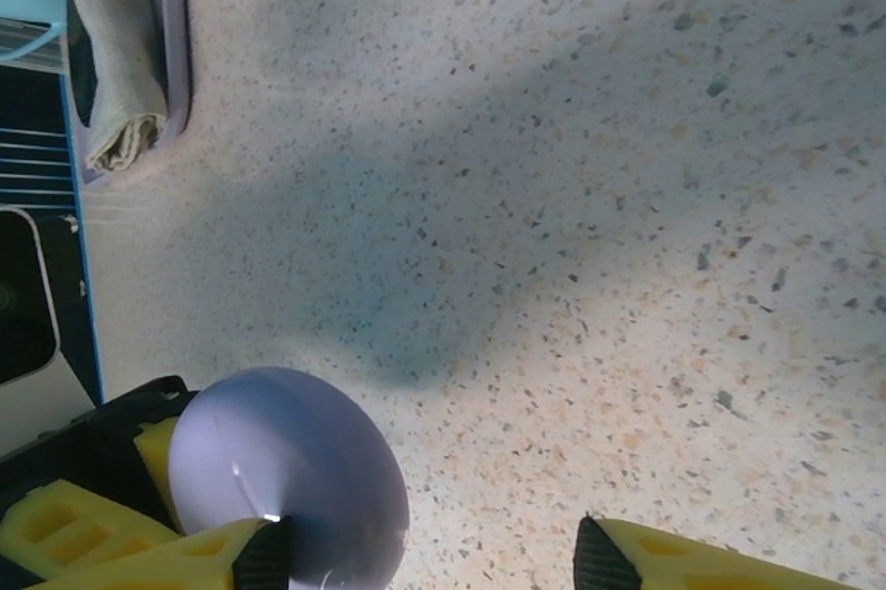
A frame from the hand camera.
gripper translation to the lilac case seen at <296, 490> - left: 2.2 cm, up: 0.8 cm and forward: 0.4 cm
